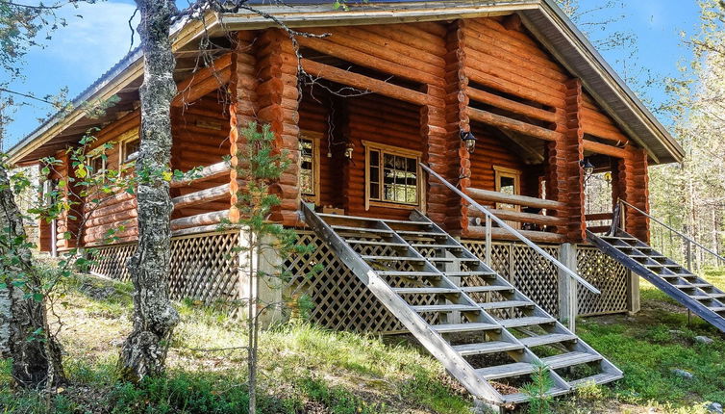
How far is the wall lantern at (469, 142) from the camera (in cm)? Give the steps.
Endpoints: (462, 130), (472, 152)
Real size ≈ 39.3 cm
Size in pixels = √((472 − 462)² + (152 − 130)²) = 24 px
Focal length ≈ 550 px
Distance from the camera = focal length × real size ÷ size in pixels = 550 × 39.3 ÷ 24 = 900.6 cm
